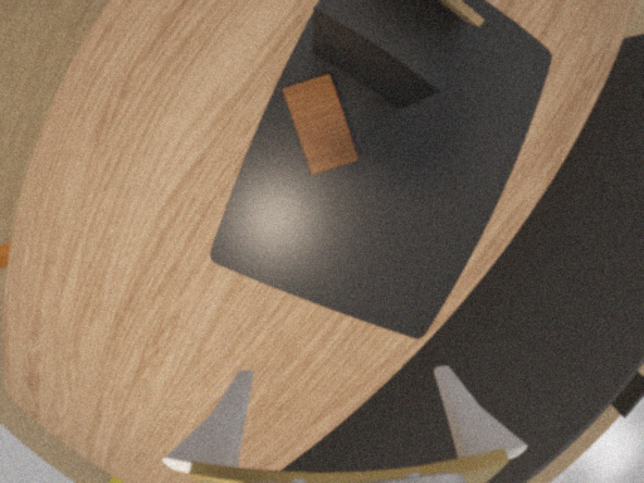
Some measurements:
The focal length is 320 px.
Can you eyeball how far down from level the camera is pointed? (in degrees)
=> 73
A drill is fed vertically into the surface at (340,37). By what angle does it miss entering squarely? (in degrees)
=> 90
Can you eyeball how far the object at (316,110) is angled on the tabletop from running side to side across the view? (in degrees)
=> 72
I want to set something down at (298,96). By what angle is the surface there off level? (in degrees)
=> 0
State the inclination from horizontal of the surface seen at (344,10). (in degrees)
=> 0
